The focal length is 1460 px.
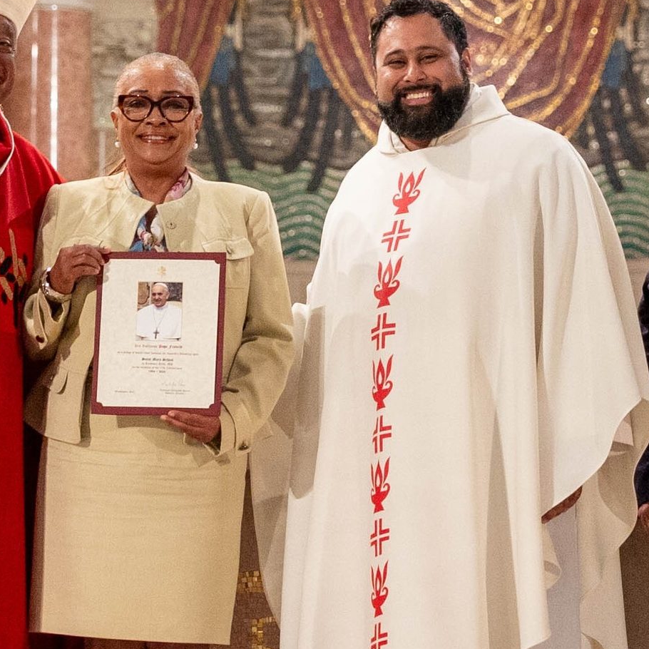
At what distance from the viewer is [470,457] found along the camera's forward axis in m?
3.12

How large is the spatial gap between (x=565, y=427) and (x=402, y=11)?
3.24ft

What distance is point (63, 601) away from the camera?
311cm

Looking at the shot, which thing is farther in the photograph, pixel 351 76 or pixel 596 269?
pixel 351 76

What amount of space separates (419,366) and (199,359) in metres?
0.51

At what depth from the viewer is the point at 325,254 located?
342 centimetres

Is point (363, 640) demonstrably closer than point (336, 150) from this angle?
Yes

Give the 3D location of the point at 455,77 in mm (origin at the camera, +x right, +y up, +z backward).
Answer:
(294, 554, -3264)

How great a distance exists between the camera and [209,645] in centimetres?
320

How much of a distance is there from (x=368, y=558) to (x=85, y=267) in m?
0.88

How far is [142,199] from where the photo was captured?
320 cm

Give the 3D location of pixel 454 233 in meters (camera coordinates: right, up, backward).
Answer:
(0.29, 0.20, -3.21)

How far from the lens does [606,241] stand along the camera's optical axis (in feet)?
10.6

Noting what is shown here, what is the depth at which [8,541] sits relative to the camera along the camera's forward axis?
3158mm

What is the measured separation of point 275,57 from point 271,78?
0.20m

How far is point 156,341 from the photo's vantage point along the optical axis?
118 inches

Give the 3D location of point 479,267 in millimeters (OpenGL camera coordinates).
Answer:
(338, 126, -3194)

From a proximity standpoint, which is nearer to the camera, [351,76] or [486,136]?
[486,136]

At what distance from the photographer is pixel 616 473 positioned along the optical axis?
3288mm

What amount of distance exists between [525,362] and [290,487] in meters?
0.64

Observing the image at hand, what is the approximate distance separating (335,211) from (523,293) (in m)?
0.53
